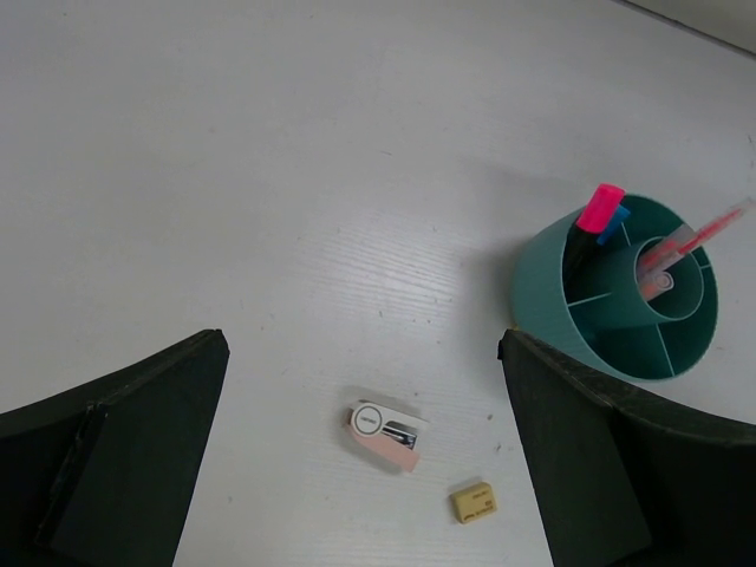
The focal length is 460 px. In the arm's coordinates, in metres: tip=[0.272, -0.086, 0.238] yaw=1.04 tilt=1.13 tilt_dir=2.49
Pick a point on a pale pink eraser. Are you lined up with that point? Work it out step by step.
Pale pink eraser: at (385, 432)
Where the gripper would land if lowered straight down: (300, 374)
Error right in the picture ≈ 0.064 m
Error up in the picture ≈ -0.044 m
Picture right, in the arm's axes = (cos(yaw), sin(yaw)) = (cos(1.04), sin(1.04)) = (0.506, 0.862)
Picture up, in the arm's axes = (-sin(yaw), cos(yaw)) = (-0.862, 0.506)
Move = error right · picture right + error up · picture up = 0.064 · (0.506, 0.862) + (-0.044) · (-0.862, 0.506) = (0.070, 0.033) m
Target = tip + move = (0.272, -0.086) + (0.070, 0.033) = (0.342, -0.053) m
Length of the move = √(0.070² + 0.033²) = 0.077 m
Lined up (within 0.02 m)? 0.077 ≥ 0.02, so no
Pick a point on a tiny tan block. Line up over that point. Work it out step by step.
Tiny tan block: at (474, 503)
Where the gripper would land if lowered straight down: (300, 374)
Error right in the picture ≈ 0.144 m
Error up in the picture ≈ -0.102 m
Picture right, in the arm's axes = (cos(yaw), sin(yaw)) = (cos(1.04), sin(1.04)) = (0.506, 0.862)
Picture up, in the arm's axes = (-sin(yaw), cos(yaw)) = (-0.862, 0.506)
Move = error right · picture right + error up · picture up = 0.144 · (0.506, 0.862) + (-0.102) · (-0.862, 0.506) = (0.161, 0.073) m
Target = tip + move = (0.272, -0.086) + (0.161, 0.073) = (0.433, -0.013) m
Length of the move = √(0.161² + 0.073²) = 0.177 m
Lined up before the move (within 0.02 m)? 0.177 ≥ 0.02, so no
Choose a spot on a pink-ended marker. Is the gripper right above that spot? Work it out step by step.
Pink-ended marker: at (600, 210)
Where the gripper would land if lowered straight down: (300, 374)
Error right in the picture ≈ 0.197 m
Error up in the picture ≈ 0.111 m
Picture right, in the arm's axes = (cos(yaw), sin(yaw)) = (cos(1.04), sin(1.04)) = (0.506, 0.862)
Picture up, in the arm's axes = (-sin(yaw), cos(yaw)) = (-0.862, 0.506)
Move = error right · picture right + error up · picture up = 0.197 · (0.506, 0.862) + 0.111 · (-0.862, 0.506) = (0.004, 0.226) m
Target = tip + move = (0.272, -0.086) + (0.004, 0.226) = (0.276, 0.140) m
Length of the move = √(0.004² + 0.226²) = 0.226 m
Lined up (within 0.02 m)? 0.226 ≥ 0.02, so no
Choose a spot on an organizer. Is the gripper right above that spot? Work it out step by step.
Organizer: at (543, 295)
Where the gripper would land if lowered straight down: (300, 374)
Error right in the picture ≈ 0.172 m
Error up in the picture ≈ 0.056 m
Picture right, in the arm's axes = (cos(yaw), sin(yaw)) = (cos(1.04), sin(1.04)) = (0.506, 0.862)
Picture up, in the arm's axes = (-sin(yaw), cos(yaw)) = (-0.862, 0.506)
Move = error right · picture right + error up · picture up = 0.172 · (0.506, 0.862) + 0.056 · (-0.862, 0.506) = (0.039, 0.177) m
Target = tip + move = (0.272, -0.086) + (0.039, 0.177) = (0.311, 0.091) m
Length of the move = √(0.039² + 0.177²) = 0.181 m
Lined up (within 0.02 m)? 0.181 ≥ 0.02, so no
